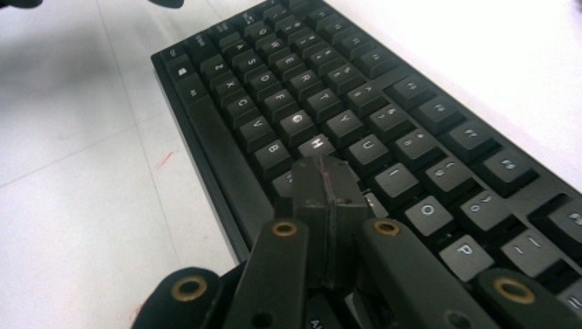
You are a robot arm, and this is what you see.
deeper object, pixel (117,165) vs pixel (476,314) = pixel (117,165)
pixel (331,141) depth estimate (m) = 0.146
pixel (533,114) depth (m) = 0.159
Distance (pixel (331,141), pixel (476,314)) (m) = 0.106
